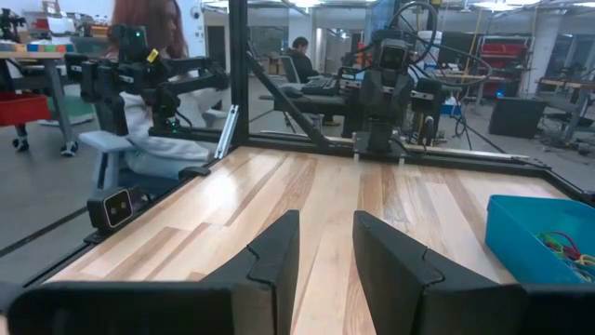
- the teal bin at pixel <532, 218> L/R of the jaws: Right
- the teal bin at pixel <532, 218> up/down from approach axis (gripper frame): Down by 0.156 meters
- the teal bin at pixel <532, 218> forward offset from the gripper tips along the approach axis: 0.275 meters
